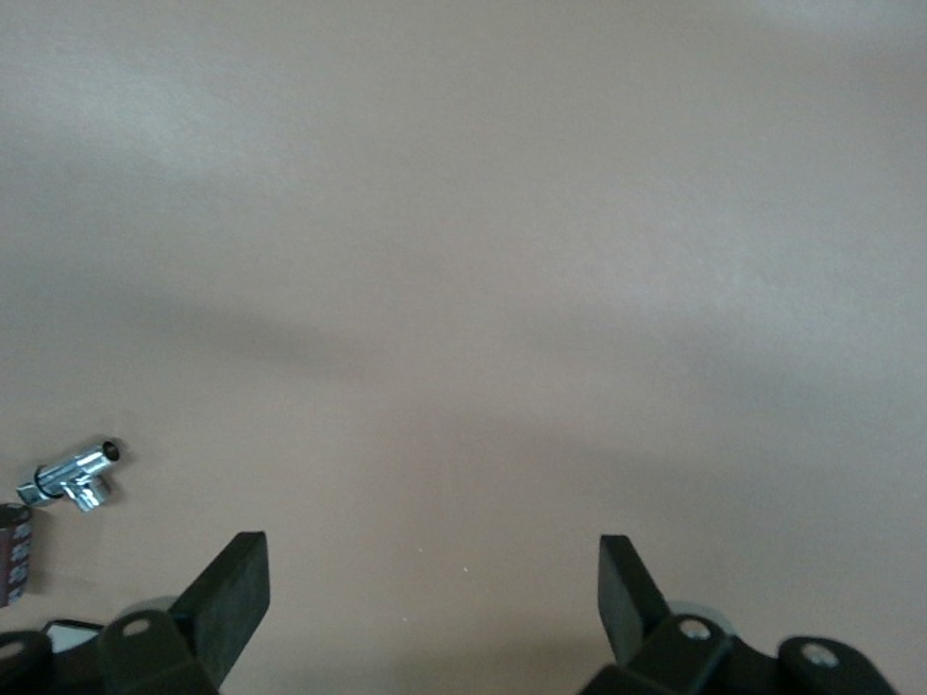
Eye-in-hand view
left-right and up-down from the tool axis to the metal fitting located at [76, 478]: 24 cm to the left / 3 cm down
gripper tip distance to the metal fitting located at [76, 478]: 30 cm
